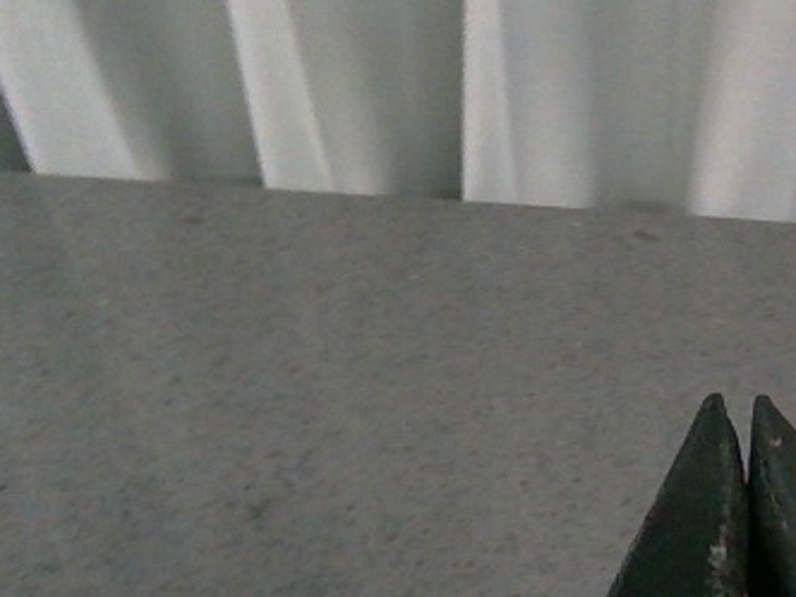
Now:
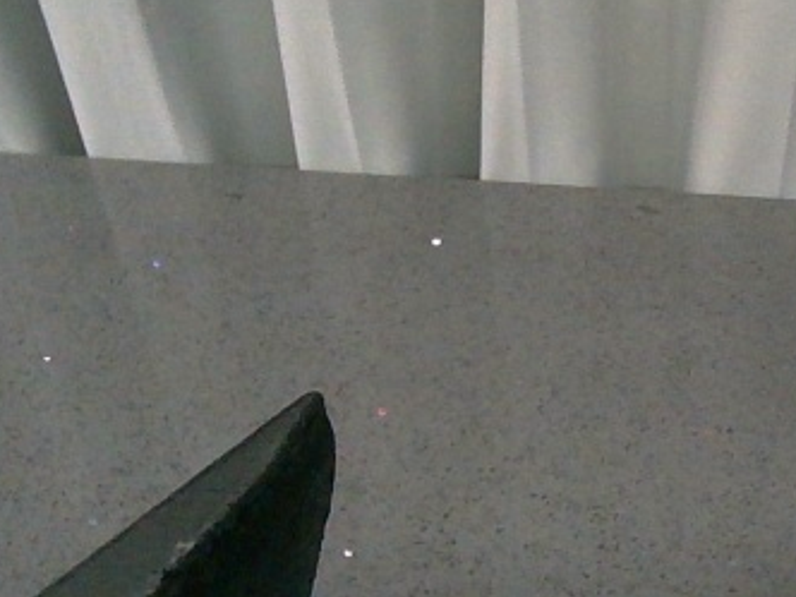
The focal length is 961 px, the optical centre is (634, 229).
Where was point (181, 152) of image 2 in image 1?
[133, 168]
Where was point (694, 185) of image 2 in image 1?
[697, 208]
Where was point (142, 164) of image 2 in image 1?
[93, 180]
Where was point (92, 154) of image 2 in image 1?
[37, 170]
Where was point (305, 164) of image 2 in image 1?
[271, 182]
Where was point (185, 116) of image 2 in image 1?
[139, 129]
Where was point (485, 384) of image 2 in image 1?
[463, 454]
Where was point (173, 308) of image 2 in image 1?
[118, 358]
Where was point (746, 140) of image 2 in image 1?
[754, 160]
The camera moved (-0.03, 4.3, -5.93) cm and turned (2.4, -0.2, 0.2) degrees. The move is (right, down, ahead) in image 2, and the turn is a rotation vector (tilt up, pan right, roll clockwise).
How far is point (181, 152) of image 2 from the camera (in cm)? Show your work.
Same point in image 1: (133, 168)
Lens distortion: small
Corrected for the turn = (133, 168) rotated by (-2.4, 0.2, -0.2) degrees = (138, 210)
Disparity in y = 210 - 152 = 58 px
Pixels from centre = 210 - 229 = -19 px
Depth = (focal length × move down - pixels from centre × move ahead) / disparity = (961 × 4.3 - (-19) × (-5.93)) / 58 = (4132.3 - 112.67) / 58 = 4019.63 / 58 = 69.3 cm
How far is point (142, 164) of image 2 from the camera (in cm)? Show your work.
Same point in image 1: (93, 180)
Lens distortion: small
Corrected for the turn = (93, 180) rotated by (-2.4, 0.2, -0.2) degrees = (98, 222)
Disparity in y = 222 - 164 = 58 px
Pixels from centre = 222 - 229 = -7 px
Depth = (focal length × move down - pixels from centre × move ahead) / disparity = (961 × 4.3 - (-7) × (-5.93)) / 58 = (4132.3 - 41.51) / 58 = 4090.79 / 58 = 70.5 cm
